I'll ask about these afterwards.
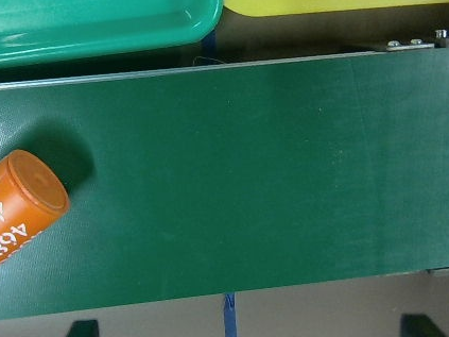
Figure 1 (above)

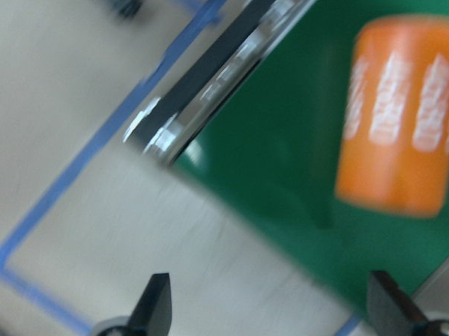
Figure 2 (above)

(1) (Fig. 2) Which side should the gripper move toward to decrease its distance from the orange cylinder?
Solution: right
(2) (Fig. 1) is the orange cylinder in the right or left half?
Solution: left
